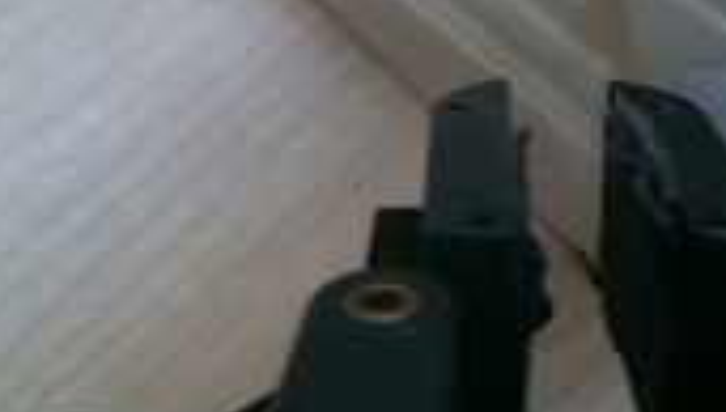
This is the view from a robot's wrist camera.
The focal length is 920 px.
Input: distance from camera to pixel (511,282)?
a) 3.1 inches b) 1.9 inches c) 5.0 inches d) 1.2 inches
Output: a
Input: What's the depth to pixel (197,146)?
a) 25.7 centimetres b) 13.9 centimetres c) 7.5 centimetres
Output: b
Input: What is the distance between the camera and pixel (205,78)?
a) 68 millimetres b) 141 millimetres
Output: b
